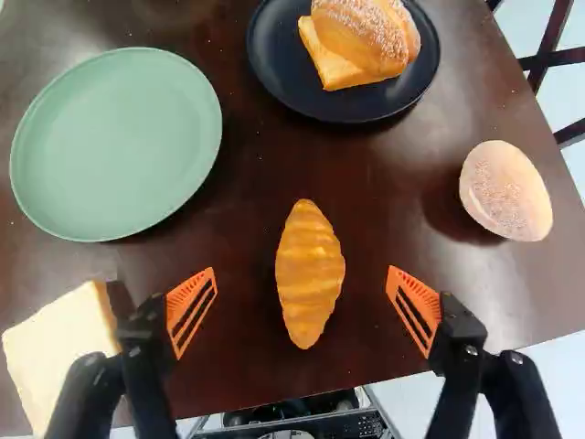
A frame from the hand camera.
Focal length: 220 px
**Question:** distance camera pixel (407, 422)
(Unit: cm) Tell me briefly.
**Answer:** Depth: 83.4 cm.

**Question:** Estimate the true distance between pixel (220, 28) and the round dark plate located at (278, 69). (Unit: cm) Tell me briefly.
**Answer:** Around 11.4 cm.

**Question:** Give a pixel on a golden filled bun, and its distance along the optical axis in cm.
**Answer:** (361, 36), 22.1 cm

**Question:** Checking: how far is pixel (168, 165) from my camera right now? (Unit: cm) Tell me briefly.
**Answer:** It's roughly 24.7 cm from the lens.

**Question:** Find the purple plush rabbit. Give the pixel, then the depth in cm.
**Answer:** I can't tell, because I don't see any purple plush rabbit.

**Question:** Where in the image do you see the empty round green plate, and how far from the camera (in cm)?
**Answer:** (119, 147), 25.2 cm

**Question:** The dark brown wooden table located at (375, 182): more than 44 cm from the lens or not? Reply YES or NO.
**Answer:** NO

